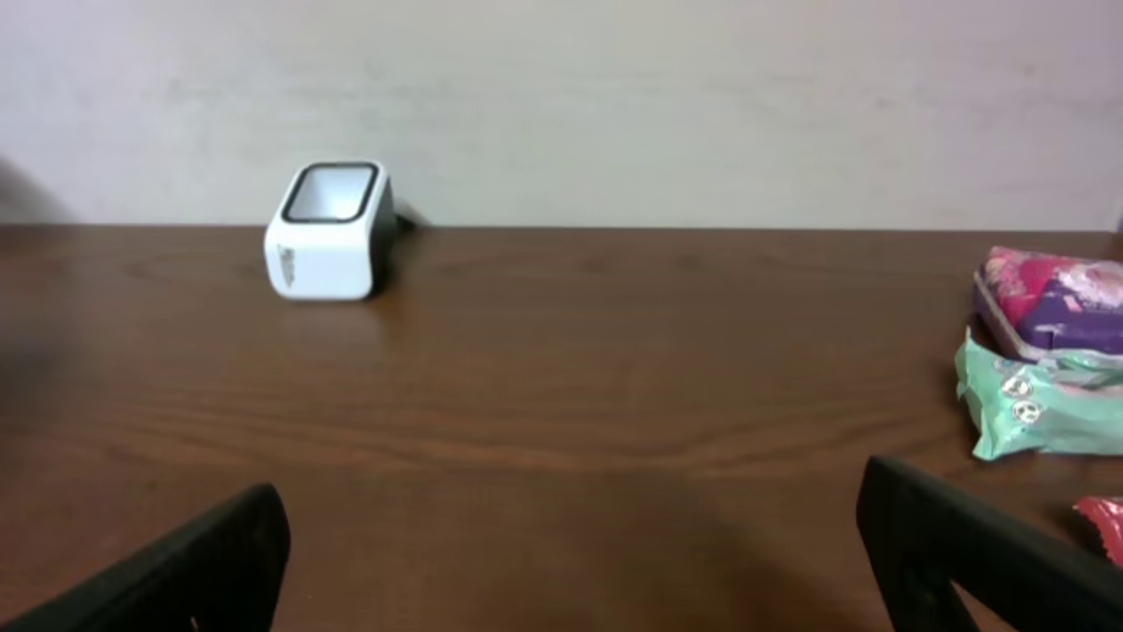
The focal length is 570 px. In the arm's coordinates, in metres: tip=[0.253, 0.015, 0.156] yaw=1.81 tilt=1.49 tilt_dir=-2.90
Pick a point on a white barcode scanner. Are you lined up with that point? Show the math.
White barcode scanner: at (329, 229)
Spot straight below the gripper: below the image
Gap right in the image ≈ -0.185 m
Gap up in the image ≈ 0.365 m
Image right, in the arm's axes = (cos(yaw), sin(yaw)) = (cos(1.81), sin(1.81)) = (-0.237, 0.972)
Image up, in the arm's axes = (-sin(yaw), cos(yaw)) = (-0.972, -0.237)
Move = gap right × image right + gap up × image up = -0.185 × (-0.237, 0.972) + 0.365 × (-0.972, -0.237) = (-0.311, -0.266) m
Goal = tip + move = (0.253, 0.015) + (-0.311, -0.266) = (-0.058, -0.251) m
Length of the move = √((-0.311)² + (-0.266)²) = 0.409 m
Lined up (within 0.02 m)? 0.409 ≥ 0.02, so no
